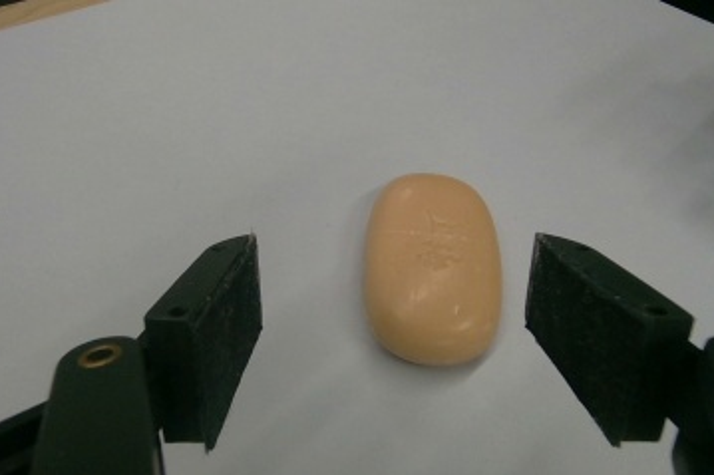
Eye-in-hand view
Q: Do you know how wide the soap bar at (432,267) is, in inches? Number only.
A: 2.2
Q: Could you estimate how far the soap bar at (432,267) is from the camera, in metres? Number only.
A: 0.173
